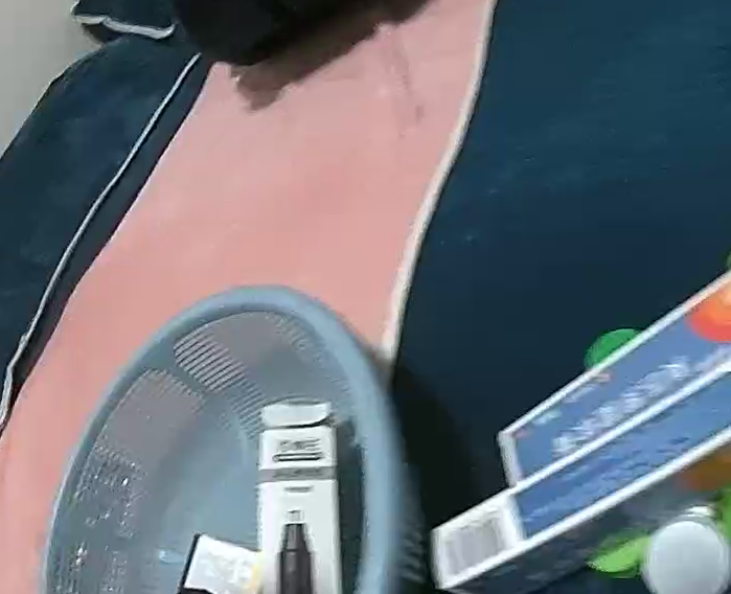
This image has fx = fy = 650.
Is it the spot at <187, 229> or the spot at <612, 545> that's closer to the camera? Format: JSON
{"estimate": "spot at <612, 545>"}
Is it the spot at <567, 479> or the spot at <431, 252> that's closer to the camera? Format: JSON
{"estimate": "spot at <567, 479>"}
Is it the spot at <643, 197> or the spot at <183, 526> that's closer to the camera? Format: JSON
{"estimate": "spot at <643, 197>"}
distance from camera to the spot at <591, 186>? (in centimeters) Format: JSON
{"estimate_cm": 30.9}
Please compute the straight-line distance between the spot at <187, 229> and the spot at <567, 479>. (in centimeters) Format: JSON
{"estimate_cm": 46.4}
